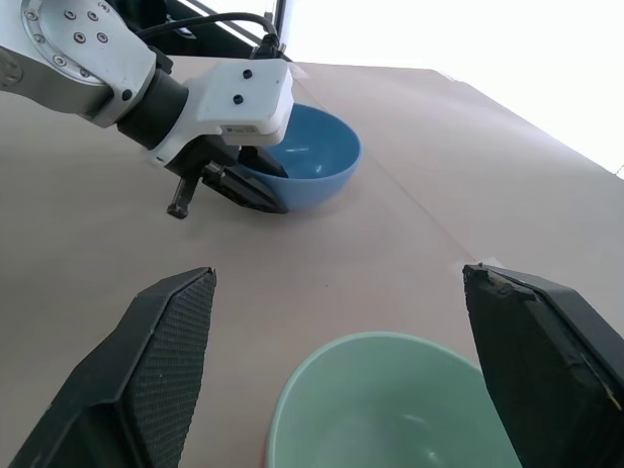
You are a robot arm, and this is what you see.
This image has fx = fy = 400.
Input: Which is nearer to us in this shot, the green bowl near [389, 418] or the surface at [279, 226]? Tell me briefly.
Output: The green bowl near [389, 418] is the nearer one.
Input: distance camera the surface at [95, 104]
Measure in inches. Tell me briefly.
Output: 8.9 inches or so.
Input: How far back from the lens is the surface at [391, 353], in inches? Tell me briefly.
Output: Its depth is about 8.1 inches.
Input: Is the surface at [372, 194] in front of the surface at [187, 390], as seen from the camera? Answer yes or no.
Output: no
Input: Is the surface at [575, 263] in excess of 30 inches from the lens? Answer yes or no.
Output: no
